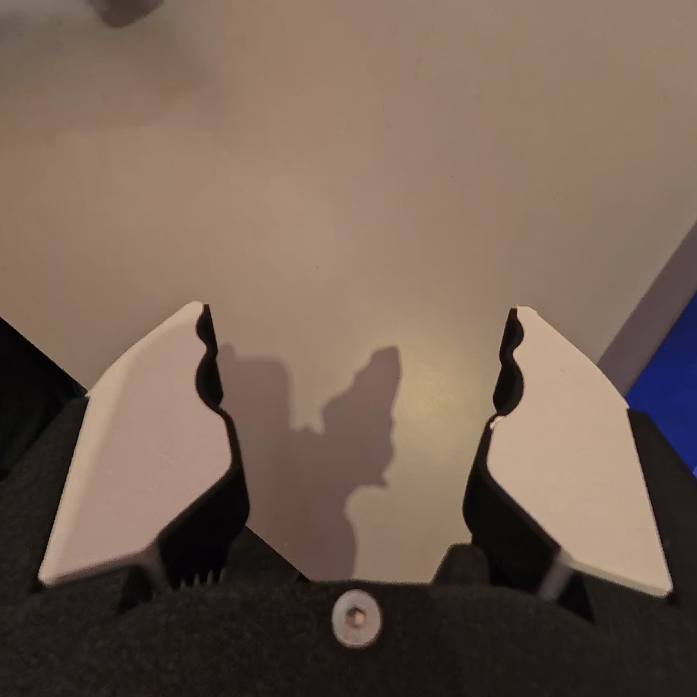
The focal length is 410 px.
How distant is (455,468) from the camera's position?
0.27m

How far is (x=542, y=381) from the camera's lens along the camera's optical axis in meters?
0.09

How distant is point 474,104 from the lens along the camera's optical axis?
0.29m

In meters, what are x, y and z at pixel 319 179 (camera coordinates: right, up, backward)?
(-0.020, 0.120, -0.289)

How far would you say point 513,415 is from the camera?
83 millimetres

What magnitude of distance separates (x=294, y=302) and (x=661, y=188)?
27.4 centimetres

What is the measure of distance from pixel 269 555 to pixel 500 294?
240 millimetres

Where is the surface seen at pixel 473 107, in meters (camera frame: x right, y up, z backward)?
(0.092, 0.177, -0.294)

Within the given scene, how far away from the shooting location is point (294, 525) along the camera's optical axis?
0.873 ft

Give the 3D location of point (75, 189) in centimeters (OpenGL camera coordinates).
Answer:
(-18.9, 11.1, -28.8)

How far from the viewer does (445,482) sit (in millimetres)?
268

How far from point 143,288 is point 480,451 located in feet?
0.88

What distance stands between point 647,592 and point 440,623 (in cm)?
3.0

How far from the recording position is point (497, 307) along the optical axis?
0.916ft

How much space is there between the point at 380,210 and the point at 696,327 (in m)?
0.21

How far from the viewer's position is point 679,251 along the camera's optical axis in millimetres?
282

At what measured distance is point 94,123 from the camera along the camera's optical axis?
0.29 m
